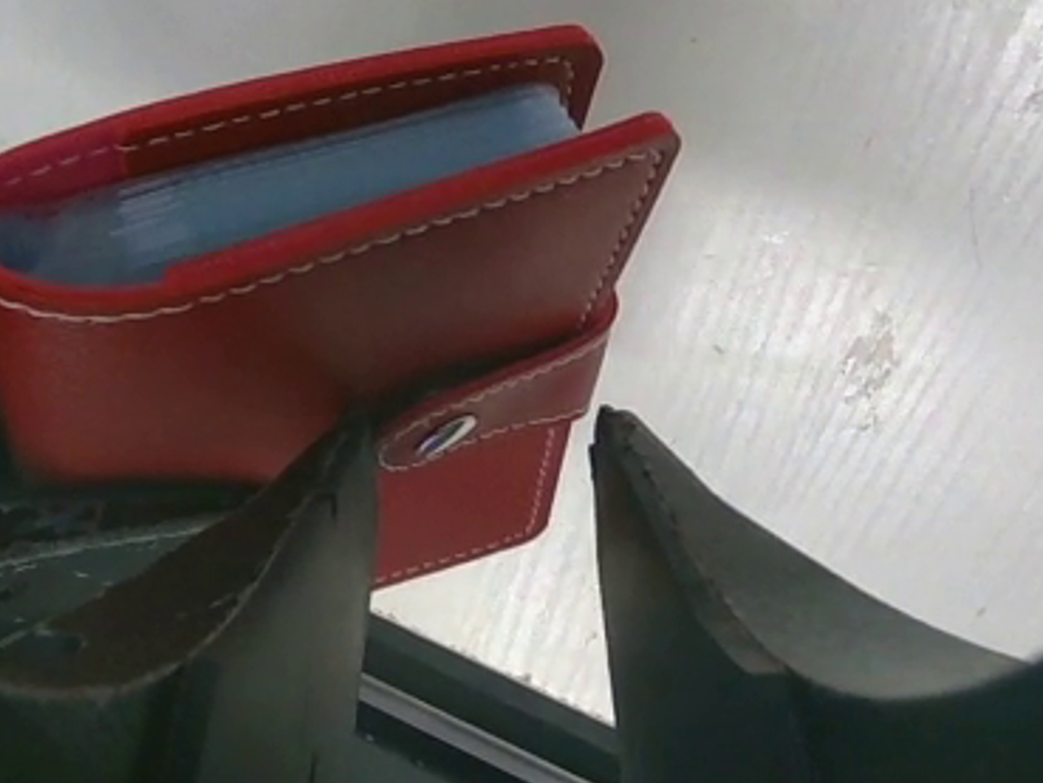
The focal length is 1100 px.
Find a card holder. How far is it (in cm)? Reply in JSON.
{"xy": [204, 275], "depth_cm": 11.0}
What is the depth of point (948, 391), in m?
0.22
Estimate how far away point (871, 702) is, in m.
0.04
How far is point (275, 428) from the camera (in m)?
0.14
